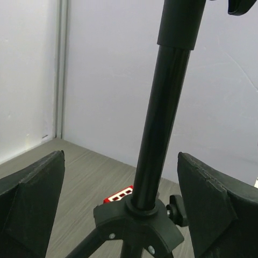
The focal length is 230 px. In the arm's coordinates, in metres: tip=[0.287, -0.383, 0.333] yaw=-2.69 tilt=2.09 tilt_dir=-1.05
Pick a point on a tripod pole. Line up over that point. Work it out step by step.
Tripod pole: at (160, 119)
Spot straight below the gripper: (112, 223)
Error right in the picture ≈ 0.021 m
Error up in the picture ≈ 0.005 m
Picture right, in the arm's axes = (cos(yaw), sin(yaw)) = (cos(-2.69), sin(-2.69)) = (-0.900, -0.436)
Picture up, in the arm's axes = (-sin(yaw), cos(yaw)) = (0.436, -0.900)
Move = error right × picture right + error up × picture up = 0.021 × (-0.900, -0.436) + 0.005 × (0.436, -0.900) = (-0.017, -0.014) m
New position = tip + move = (0.287, -0.383) + (-0.017, -0.014) = (0.270, -0.397) m
Distance to move = √((-0.017)² + (-0.014)²) = 0.022 m
Already lined up (within 0.02 m)? 0.022 ≥ 0.02, so no
